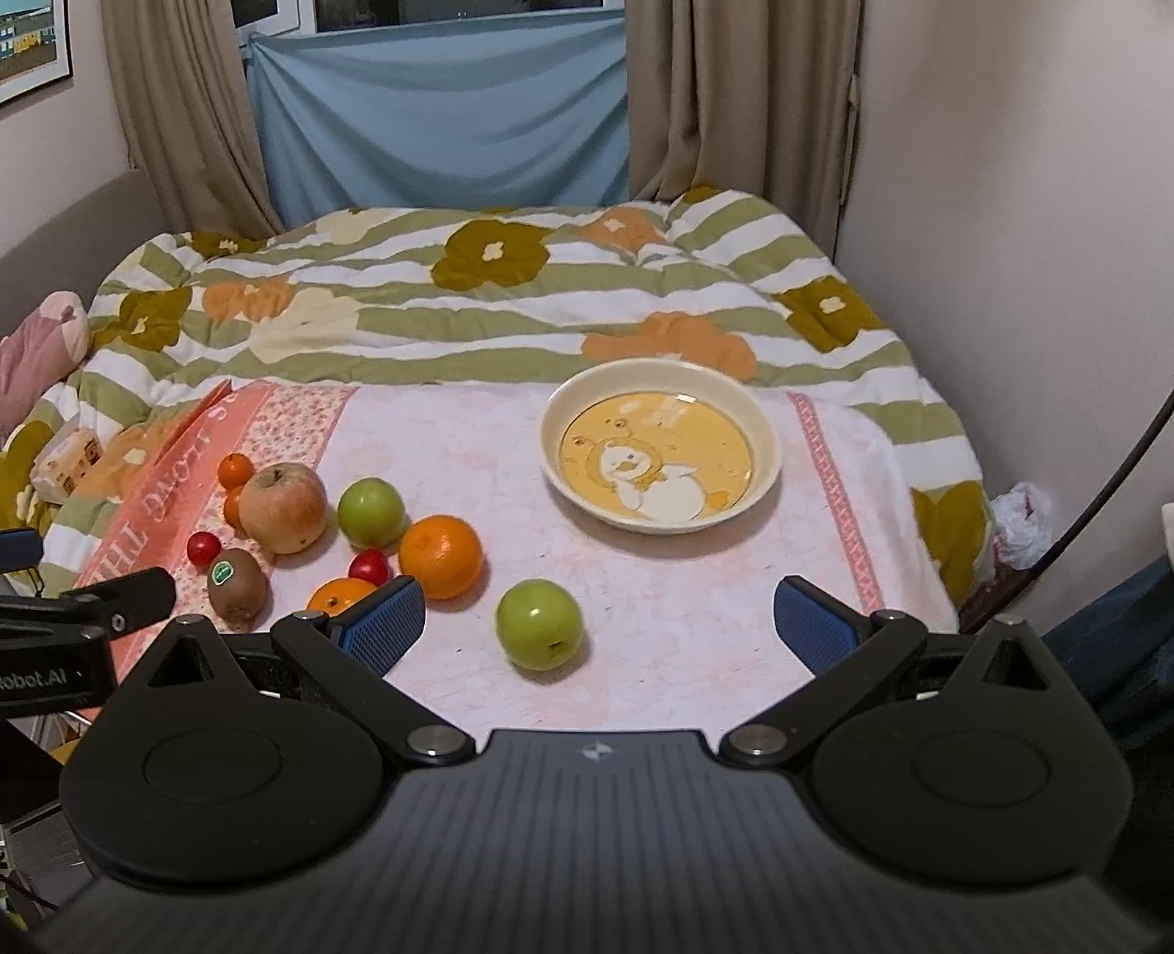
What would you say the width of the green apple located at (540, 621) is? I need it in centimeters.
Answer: Approximately 5.1 centimeters.
